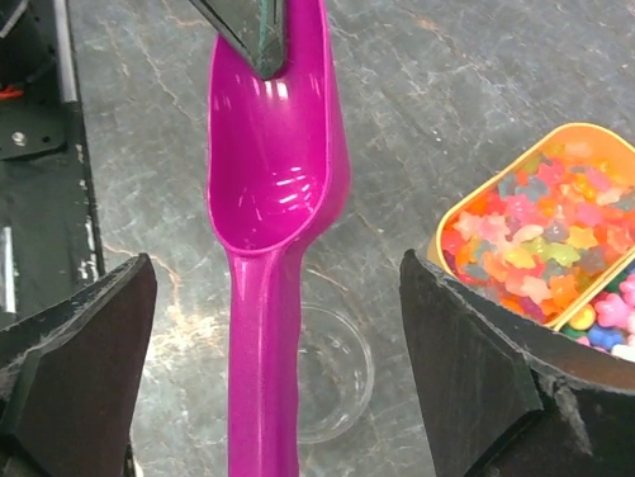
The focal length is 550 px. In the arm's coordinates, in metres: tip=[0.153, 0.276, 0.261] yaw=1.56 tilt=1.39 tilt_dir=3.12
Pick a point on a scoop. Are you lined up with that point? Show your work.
Scoop: at (275, 138)
Spot straight below the gripper: (273, 328)
Gap right in the image: about 0.001 m
Gap up in the image: about 0.082 m
Image right, in the arm's axes = (cos(yaw), sin(yaw)) = (cos(1.56), sin(1.56)) = (0.011, 1.000)
Image up, in the arm's axes = (-sin(yaw), cos(yaw)) = (-1.000, 0.011)
Move = gap right * image right + gap up * image up = 0.001 * (0.011, 1.000) + 0.082 * (-1.000, 0.011) = (-0.082, 0.002) m
Target = tip + move = (0.153, 0.276) + (-0.082, 0.002) = (0.071, 0.278) m
Distance to move = sqrt((-0.082)^2 + 0.002^2) = 0.082 m
Lined up (within 0.02 m)? 0.082 >= 0.02, so no
